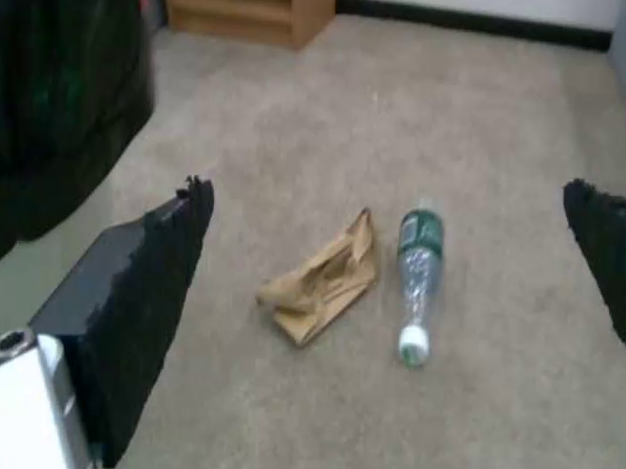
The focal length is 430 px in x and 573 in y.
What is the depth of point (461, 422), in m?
0.428
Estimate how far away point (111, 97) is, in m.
0.295
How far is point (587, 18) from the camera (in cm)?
121.2
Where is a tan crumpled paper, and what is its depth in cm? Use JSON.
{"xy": [324, 288], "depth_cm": 50.0}
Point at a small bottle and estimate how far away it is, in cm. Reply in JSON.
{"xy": [418, 276], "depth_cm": 50.4}
